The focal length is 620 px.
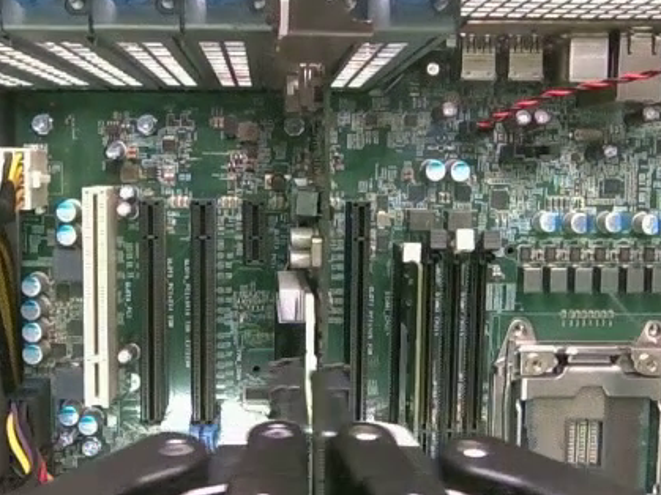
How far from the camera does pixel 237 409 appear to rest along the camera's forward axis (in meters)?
0.256

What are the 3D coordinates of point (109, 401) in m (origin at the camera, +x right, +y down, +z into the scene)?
(-0.086, 0.060, 0.240)

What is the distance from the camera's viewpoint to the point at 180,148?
24.1 cm

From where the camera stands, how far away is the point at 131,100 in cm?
23.7

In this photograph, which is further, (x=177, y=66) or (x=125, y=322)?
(x=125, y=322)

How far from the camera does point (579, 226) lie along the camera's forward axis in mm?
253

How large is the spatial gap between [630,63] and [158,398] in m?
0.218

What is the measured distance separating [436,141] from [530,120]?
0.118 ft

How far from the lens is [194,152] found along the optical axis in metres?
0.242

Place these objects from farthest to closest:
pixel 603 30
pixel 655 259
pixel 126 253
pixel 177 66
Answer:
pixel 655 259, pixel 126 253, pixel 603 30, pixel 177 66

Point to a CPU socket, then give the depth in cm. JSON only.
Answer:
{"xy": [582, 410], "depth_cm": 26.8}

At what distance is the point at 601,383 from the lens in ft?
0.871

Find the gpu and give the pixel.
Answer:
(302, 268)

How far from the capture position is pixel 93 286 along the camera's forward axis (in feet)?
0.763

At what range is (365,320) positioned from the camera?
0.253 metres

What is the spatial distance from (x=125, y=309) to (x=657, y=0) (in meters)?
0.214

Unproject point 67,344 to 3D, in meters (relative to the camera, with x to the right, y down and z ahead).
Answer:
(-0.107, 0.039, 0.246)

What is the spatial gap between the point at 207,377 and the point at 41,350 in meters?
0.067

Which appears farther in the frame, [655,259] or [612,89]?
[655,259]
